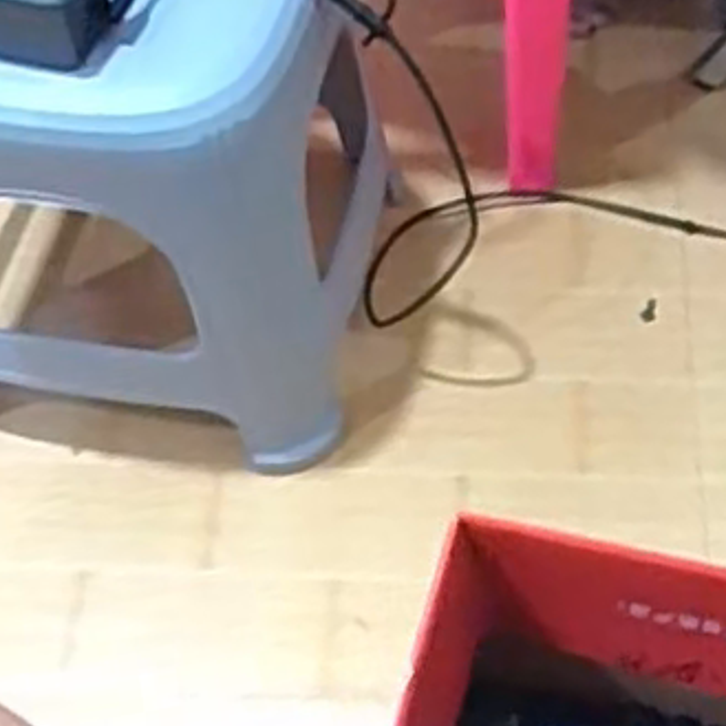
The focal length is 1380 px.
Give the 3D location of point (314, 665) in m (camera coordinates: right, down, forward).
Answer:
(-0.031, 0.194, 0.879)

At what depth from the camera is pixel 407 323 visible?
3.321ft

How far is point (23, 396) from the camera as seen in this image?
3.284 ft

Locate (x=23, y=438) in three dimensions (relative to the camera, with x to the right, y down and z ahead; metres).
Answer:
(-0.246, 0.055, 1.011)

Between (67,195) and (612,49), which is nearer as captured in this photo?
(67,195)

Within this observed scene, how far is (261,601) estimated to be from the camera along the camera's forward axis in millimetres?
914

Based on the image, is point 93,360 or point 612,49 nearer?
point 93,360

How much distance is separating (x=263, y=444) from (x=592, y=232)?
1.071ft

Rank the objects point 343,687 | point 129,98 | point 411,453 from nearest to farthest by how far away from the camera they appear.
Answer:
point 129,98 < point 343,687 < point 411,453

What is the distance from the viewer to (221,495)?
0.97m

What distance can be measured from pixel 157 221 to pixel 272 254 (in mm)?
96

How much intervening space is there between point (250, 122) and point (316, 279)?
0.15m

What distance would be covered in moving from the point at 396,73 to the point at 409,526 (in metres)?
0.42

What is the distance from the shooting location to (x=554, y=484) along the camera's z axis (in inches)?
37.70

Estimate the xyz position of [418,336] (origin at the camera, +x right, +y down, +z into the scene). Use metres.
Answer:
(0.041, -0.019, 1.019)

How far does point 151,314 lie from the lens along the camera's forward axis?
108.6cm

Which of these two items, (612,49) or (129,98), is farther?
(612,49)

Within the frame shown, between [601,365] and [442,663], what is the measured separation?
0.38 m

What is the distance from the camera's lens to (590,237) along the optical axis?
3.568 ft

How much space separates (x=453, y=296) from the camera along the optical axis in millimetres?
1033

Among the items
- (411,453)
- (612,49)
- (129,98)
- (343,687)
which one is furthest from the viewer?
(612,49)

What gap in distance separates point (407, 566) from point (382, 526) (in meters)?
0.04

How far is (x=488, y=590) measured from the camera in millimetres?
725
